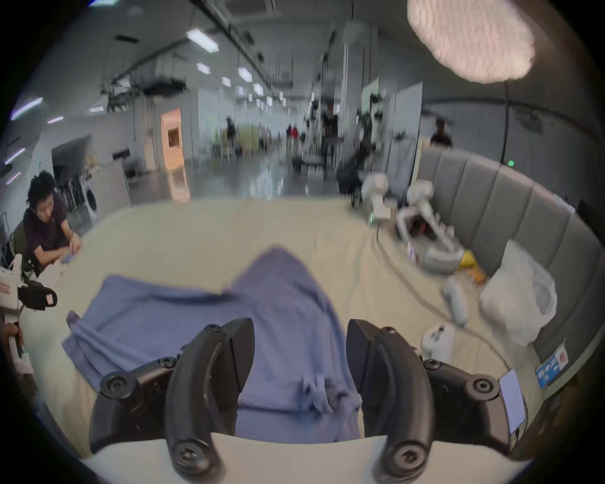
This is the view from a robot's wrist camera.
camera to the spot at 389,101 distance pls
The camera is 2407 mm from the spot at 389,101.
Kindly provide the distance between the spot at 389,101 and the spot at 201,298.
It's about 3924 mm.
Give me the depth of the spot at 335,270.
That's 439 mm.
